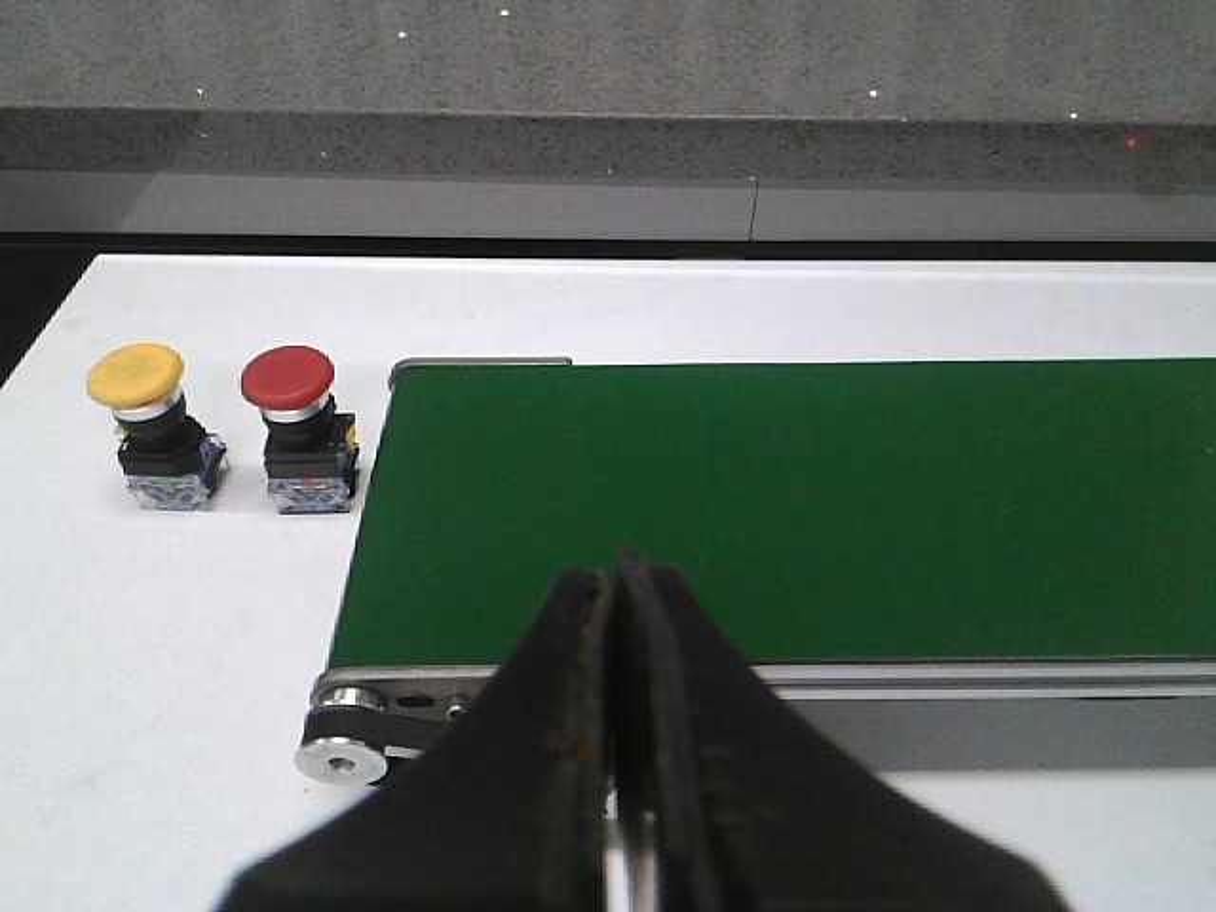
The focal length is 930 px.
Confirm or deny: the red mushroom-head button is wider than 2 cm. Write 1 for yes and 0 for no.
1

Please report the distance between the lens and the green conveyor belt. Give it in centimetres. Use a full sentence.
In this image, the depth of the green conveyor belt is roughly 34.6 cm.

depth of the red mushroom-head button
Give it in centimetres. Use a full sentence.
By my estimate, the red mushroom-head button is 39.5 cm from the camera.

